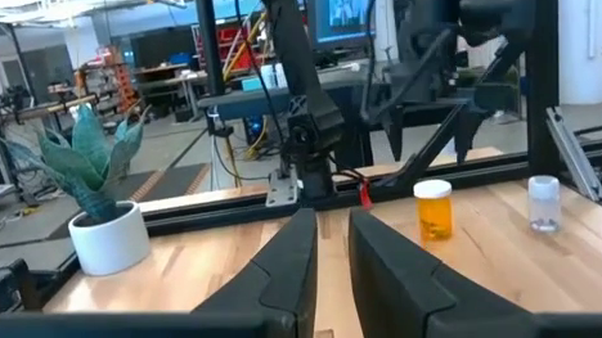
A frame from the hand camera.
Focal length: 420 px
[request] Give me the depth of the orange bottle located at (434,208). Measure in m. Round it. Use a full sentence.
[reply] The camera is separated from the orange bottle located at (434,208) by 0.5m.
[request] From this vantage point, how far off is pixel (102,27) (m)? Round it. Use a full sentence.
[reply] The photo places pixel (102,27) at a depth of 4.7m.
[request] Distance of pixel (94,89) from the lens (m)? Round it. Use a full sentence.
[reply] In this image, the depth of pixel (94,89) is roughly 4.8m.
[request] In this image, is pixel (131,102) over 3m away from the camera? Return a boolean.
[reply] true
